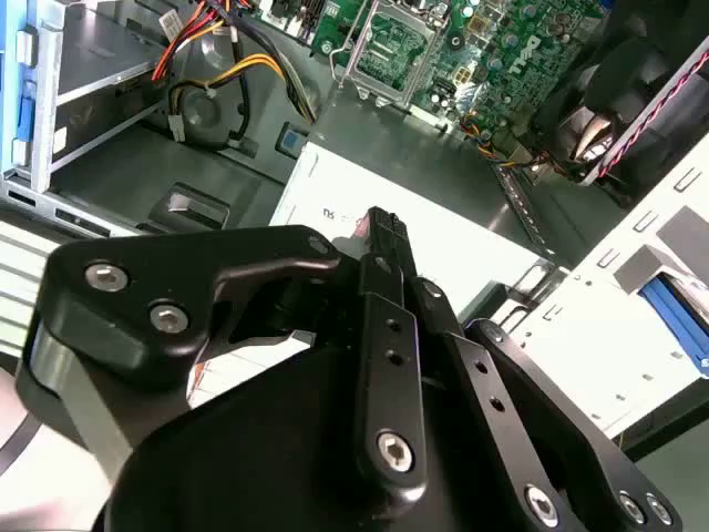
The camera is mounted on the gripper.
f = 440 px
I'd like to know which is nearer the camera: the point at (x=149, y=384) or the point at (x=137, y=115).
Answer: point at (x=149, y=384)
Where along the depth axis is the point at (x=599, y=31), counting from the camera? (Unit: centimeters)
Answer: 24.1
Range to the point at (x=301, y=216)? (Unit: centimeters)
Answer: 21.5
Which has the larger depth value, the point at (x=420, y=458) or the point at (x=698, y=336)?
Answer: point at (x=698, y=336)
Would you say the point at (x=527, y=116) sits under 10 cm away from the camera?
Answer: No
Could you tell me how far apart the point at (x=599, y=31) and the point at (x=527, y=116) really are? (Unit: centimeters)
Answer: 7.7
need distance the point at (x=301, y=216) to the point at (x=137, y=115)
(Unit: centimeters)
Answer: 16.1
